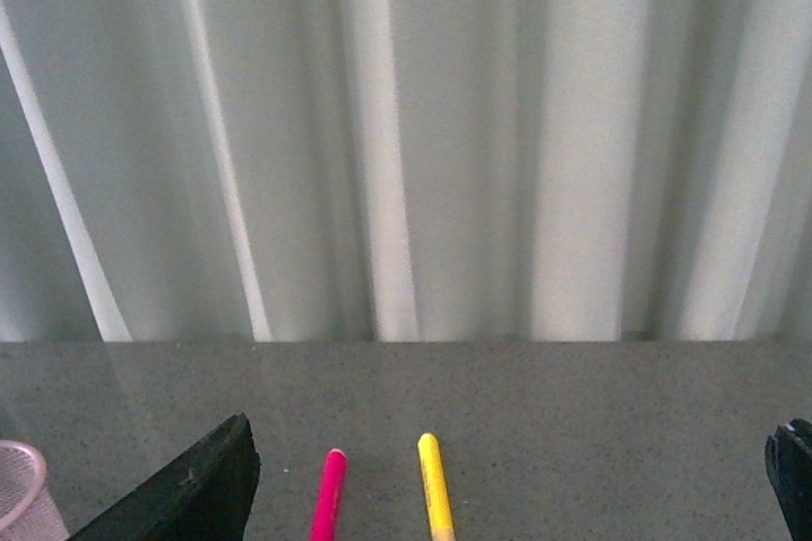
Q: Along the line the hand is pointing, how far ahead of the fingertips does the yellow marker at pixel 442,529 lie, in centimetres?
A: Roughly 21.7 centimetres ahead of the tips.
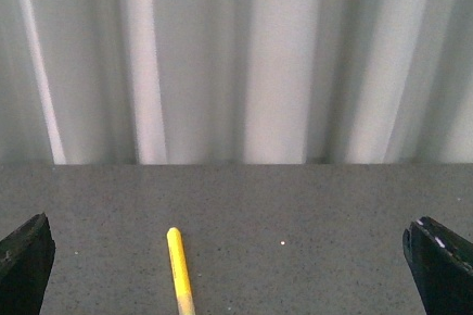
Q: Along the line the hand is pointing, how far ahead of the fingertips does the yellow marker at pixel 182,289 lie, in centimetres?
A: Roughly 22.1 centimetres ahead of the tips.
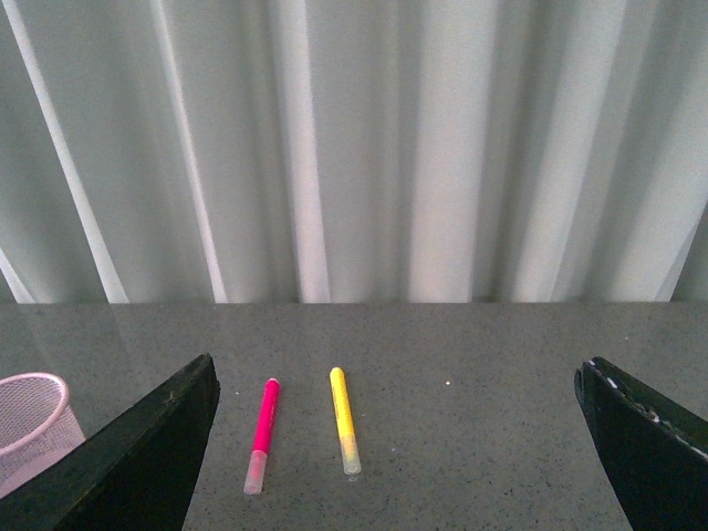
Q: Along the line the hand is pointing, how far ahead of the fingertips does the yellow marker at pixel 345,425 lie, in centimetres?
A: Roughly 22.8 centimetres ahead of the tips.
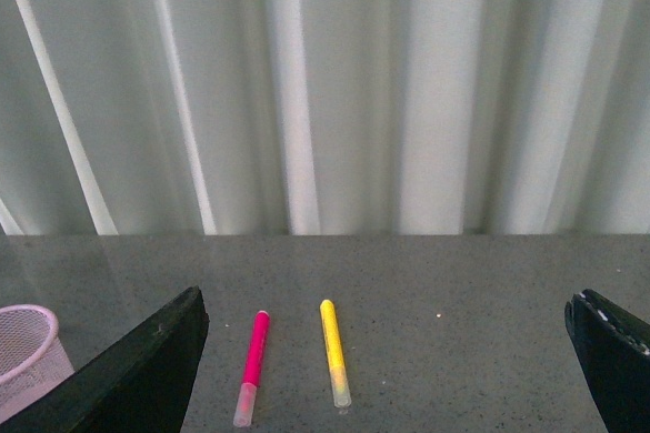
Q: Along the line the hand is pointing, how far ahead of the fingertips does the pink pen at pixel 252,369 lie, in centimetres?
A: Roughly 21.4 centimetres ahead of the tips.
